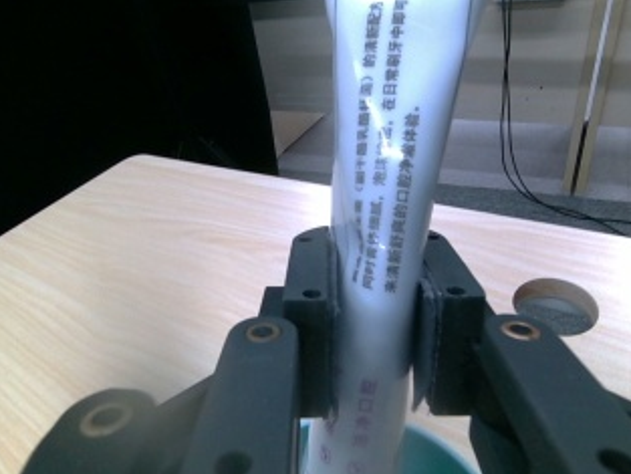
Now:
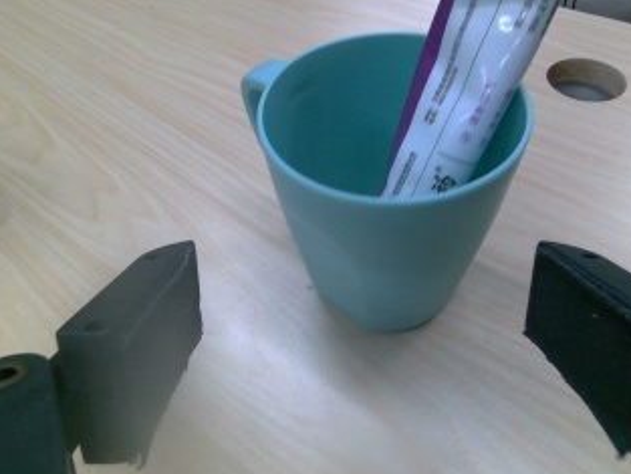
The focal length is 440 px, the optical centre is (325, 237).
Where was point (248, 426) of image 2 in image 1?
out of view
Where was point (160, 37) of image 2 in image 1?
[110, 303]
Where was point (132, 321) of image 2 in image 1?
on the gripper
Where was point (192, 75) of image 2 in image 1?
[142, 352]
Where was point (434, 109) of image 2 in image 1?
out of view
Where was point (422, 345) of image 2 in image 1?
out of view
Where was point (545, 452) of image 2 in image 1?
out of view
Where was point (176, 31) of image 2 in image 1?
[127, 293]
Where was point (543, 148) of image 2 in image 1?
hidden
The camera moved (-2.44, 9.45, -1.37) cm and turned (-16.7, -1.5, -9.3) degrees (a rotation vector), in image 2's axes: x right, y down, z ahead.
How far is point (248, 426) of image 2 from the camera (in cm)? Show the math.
In image 1: out of view, so can't triangulate
Depth ≈ 18.1 cm
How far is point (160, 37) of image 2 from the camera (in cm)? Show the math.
In image 1: (110, 303)
Lens distortion: small
Corrected for the turn = (110, 303) rotated by (16.7, 1.5, 9.3) degrees = (125, 140)
Parallax in y = 140 − 37 = 103 px
Pixels from centre = 140 − 237 = -97 px
Depth = (focal length × move down − pixels from centre × move ahead) / parallax = (440 × 9.45 − (-97) × (-1.37)) / 103 = (4158 − 132.89) / 103 = 4025.11 / 103 = 39.1 cm
